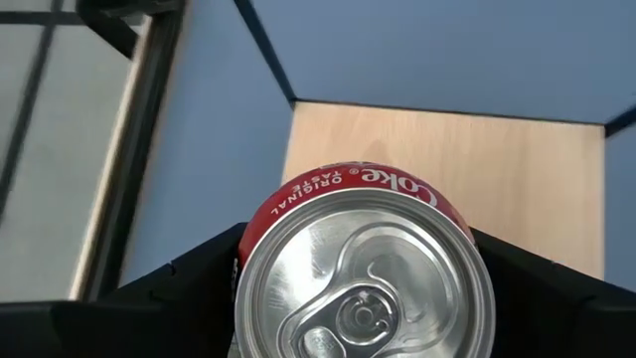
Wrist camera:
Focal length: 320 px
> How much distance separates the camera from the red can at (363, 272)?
It's about 7.4 cm away.
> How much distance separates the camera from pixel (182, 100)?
It's about 29.7 cm away.
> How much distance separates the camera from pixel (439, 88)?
It's about 26.8 cm away.
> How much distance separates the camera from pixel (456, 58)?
It's about 27.2 cm away.
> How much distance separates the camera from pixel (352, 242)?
It's about 7.6 cm away.
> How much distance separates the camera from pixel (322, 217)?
It's about 7.7 cm away.
